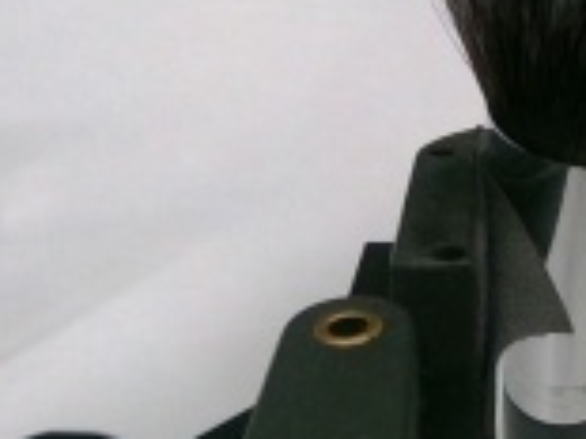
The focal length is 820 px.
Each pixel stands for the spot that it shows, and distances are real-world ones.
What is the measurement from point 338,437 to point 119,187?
0.707 ft

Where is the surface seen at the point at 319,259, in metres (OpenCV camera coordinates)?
(0.009, 0.012, 0.255)

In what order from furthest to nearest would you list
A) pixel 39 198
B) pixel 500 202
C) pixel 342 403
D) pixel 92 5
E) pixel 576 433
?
pixel 92 5 → pixel 39 198 → pixel 576 433 → pixel 500 202 → pixel 342 403

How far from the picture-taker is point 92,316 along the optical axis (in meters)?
0.234

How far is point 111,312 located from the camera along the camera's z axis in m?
0.236

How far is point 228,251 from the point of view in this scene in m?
0.254

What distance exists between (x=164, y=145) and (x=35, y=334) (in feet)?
0.253

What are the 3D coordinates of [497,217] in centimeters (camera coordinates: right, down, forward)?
(2.2, 0.0, 8.6)

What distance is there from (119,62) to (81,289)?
3.95 inches

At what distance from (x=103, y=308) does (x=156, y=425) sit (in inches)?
1.51

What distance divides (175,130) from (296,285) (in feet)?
0.243

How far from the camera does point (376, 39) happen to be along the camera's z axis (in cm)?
33.6

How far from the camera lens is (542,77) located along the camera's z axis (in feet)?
0.245

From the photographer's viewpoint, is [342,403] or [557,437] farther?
[557,437]

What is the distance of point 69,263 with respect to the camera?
24.6 cm

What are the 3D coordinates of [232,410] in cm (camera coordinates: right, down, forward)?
(-1.4, 4.8, 21.9)

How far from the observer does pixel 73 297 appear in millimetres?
238

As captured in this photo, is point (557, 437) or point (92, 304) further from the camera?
point (92, 304)

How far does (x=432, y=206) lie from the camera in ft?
0.278

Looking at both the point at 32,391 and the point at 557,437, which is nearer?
the point at 557,437

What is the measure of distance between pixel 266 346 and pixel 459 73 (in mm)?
153

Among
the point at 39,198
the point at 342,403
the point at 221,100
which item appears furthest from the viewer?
the point at 221,100

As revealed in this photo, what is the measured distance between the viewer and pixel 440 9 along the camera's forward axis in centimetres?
36.0
